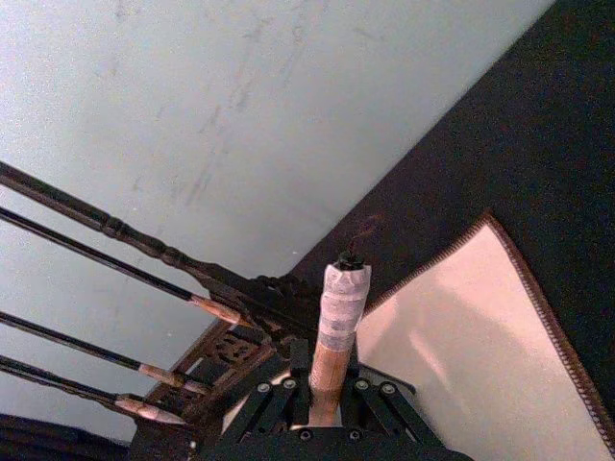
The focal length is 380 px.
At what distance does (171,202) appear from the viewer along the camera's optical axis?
44.8 centimetres

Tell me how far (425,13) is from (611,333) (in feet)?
0.882

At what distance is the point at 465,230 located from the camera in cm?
26.2

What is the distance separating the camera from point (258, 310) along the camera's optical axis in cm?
27.2

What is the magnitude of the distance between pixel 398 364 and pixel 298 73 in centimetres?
26.0

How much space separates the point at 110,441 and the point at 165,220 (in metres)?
0.785

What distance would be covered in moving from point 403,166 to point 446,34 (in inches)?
4.78

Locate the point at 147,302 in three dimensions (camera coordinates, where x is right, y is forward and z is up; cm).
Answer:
(-24.2, 57.9, -10.9)

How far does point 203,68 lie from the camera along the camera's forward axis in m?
0.344

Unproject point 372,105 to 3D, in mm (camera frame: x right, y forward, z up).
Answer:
(64, 360, 120)

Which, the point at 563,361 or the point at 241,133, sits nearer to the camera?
the point at 563,361

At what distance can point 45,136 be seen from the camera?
39.5 centimetres

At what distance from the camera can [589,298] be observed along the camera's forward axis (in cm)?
17.4

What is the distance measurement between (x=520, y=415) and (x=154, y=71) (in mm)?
376

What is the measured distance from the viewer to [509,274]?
214 mm

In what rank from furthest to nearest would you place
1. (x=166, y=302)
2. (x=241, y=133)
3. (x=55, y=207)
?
1. (x=166, y=302)
2. (x=241, y=133)
3. (x=55, y=207)

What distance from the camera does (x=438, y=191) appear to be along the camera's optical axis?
0.312 m

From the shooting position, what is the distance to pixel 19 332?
2.125 ft

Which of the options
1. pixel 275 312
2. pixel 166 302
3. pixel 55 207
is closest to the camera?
pixel 55 207

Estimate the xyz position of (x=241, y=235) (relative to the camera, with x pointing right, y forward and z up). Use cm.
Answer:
(-8.0, 47.9, -0.6)

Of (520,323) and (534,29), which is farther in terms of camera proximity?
(534,29)

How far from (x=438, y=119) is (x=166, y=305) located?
0.464 meters

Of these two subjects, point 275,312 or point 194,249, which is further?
point 194,249
